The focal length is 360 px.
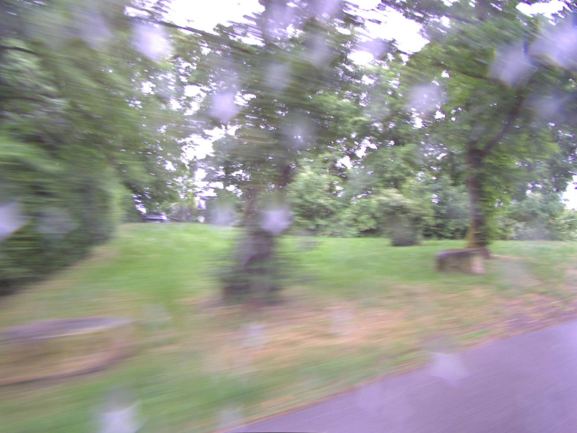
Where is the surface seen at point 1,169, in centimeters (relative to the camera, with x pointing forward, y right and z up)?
(535, -444, 70)

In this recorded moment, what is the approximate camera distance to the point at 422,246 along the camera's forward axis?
1062cm

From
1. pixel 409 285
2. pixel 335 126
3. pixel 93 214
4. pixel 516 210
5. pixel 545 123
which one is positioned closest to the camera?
pixel 335 126

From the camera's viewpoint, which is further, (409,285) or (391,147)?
(391,147)

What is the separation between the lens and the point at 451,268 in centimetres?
765

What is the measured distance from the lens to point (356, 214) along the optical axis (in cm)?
1721

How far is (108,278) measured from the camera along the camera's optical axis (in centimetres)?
665

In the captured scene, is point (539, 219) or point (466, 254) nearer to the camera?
point (466, 254)

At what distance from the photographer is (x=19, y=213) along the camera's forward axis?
5.93 metres

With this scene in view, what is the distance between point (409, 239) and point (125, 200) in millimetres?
18872

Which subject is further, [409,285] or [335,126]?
[409,285]

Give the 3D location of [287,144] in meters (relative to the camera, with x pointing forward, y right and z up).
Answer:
(4.73, -0.02, 0.92)

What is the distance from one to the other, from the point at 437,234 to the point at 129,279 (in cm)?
1380

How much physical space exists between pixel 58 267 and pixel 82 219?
6.26ft

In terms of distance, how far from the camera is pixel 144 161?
92.1ft

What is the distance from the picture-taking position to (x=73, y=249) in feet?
28.4

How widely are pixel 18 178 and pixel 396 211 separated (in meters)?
10.9

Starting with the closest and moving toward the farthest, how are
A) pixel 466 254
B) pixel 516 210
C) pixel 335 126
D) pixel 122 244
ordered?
pixel 335 126
pixel 466 254
pixel 122 244
pixel 516 210

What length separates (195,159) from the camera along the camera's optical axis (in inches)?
134

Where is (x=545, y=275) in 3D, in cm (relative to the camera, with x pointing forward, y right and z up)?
(761, 538, -119)

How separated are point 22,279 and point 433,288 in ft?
23.5

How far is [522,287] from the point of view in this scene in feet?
22.3

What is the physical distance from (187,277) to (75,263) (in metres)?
3.78
